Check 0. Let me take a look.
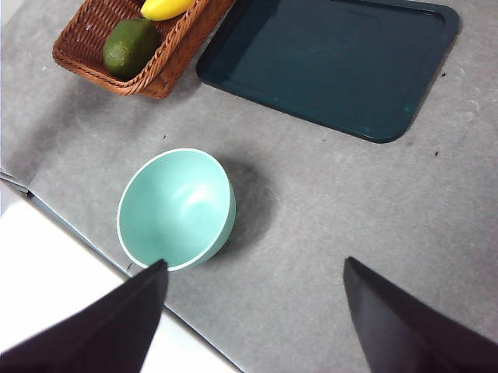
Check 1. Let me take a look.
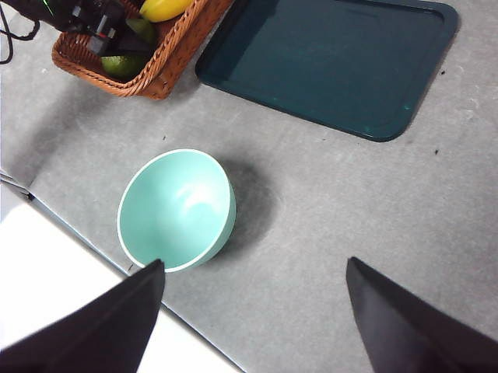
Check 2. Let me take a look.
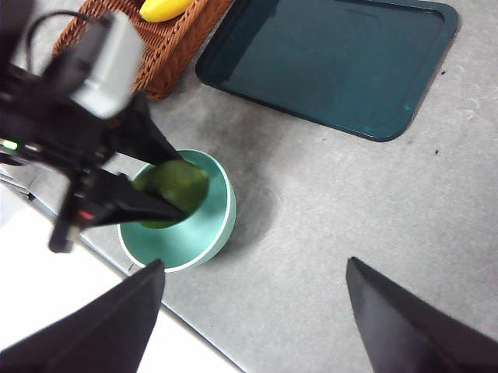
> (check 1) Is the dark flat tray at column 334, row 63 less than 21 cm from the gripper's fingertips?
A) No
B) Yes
A)
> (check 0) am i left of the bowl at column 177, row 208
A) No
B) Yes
A)
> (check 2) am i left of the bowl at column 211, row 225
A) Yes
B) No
B)
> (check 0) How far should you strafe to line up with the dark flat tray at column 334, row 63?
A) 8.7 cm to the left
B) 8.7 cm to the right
B)
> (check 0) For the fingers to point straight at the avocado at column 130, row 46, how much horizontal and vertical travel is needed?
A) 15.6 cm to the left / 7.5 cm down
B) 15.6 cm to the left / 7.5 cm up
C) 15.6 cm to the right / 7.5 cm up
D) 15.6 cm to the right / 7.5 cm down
B)
